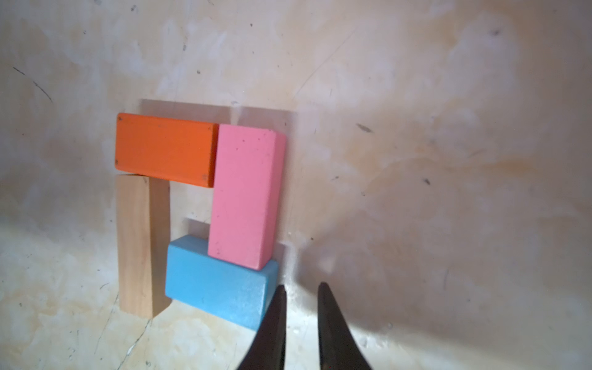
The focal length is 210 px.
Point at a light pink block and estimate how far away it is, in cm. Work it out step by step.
Position in the image: (249, 156)
Edges: (237, 264), (253, 128)
Apparent size = √((253 - 237)² + (264 - 128)²) = 137 px
Physical size ≈ 6.0 cm
Depth = focal length · physical size / apparent size = 210 · 6.0 / 137 = 9.2 cm
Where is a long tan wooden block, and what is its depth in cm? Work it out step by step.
Position in the image: (142, 195)
Edges: (142, 176), (143, 317)
Apparent size = √((143 - 142)² + (317 - 176)²) = 141 px
Physical size ≈ 7.5 cm
Depth = focal length · physical size / apparent size = 210 · 7.5 / 141 = 11.2 cm
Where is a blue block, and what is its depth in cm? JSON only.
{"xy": [227, 289], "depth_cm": 10.2}
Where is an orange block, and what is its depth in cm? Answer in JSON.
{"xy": [163, 148], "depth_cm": 10.5}
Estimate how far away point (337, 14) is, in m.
0.10
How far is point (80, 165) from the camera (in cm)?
14.0
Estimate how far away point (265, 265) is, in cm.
10.3
